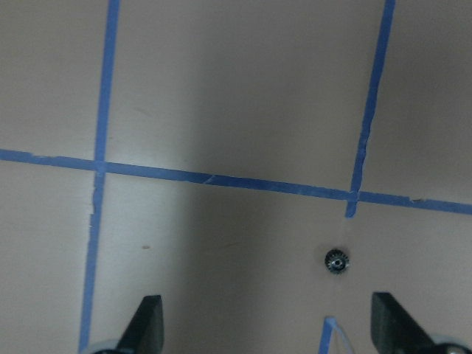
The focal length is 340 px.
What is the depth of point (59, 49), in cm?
30.7
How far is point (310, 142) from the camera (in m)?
0.322
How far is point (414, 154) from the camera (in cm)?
32.4
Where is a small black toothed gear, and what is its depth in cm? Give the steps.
Pixel: (336, 261)
Endpoints: (325, 256), (347, 267)
Size in pixels = √((347 - 325)² + (267 - 256)²) = 25 px
Actual size ≈ 2.4 cm
Distance from the camera = focal length × actual size / size in pixels = 340 × 2.4 / 25 = 32.6 cm
